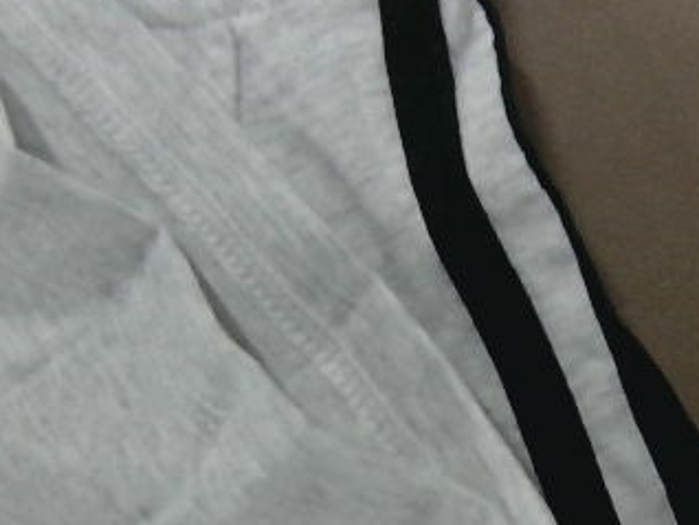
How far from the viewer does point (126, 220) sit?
0.209 meters

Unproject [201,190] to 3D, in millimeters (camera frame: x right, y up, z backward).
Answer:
(-28, 14, -205)

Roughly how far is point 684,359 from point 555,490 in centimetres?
3.4

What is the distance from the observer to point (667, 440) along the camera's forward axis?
17.6cm

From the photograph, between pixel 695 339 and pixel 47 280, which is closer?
pixel 695 339

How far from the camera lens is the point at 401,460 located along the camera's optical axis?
0.190m

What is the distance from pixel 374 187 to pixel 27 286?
0.245 ft

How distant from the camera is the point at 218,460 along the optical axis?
0.201 meters

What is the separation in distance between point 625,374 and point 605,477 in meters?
0.019

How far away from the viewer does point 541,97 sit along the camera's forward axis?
187 mm

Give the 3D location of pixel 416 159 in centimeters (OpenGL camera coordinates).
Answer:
(1.3, 1.9, -19.1)

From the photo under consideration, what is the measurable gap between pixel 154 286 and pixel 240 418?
3.1cm

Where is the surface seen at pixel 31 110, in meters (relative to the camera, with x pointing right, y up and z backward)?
(-0.062, 0.030, -0.216)

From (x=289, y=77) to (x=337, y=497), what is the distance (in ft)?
0.264

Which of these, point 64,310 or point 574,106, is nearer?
point 574,106

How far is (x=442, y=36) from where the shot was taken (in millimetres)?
191

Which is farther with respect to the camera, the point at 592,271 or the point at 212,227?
the point at 212,227

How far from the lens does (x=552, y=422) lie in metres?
0.182

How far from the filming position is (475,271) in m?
0.187

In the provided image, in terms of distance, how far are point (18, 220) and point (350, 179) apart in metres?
0.070

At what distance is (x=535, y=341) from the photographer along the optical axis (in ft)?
0.601
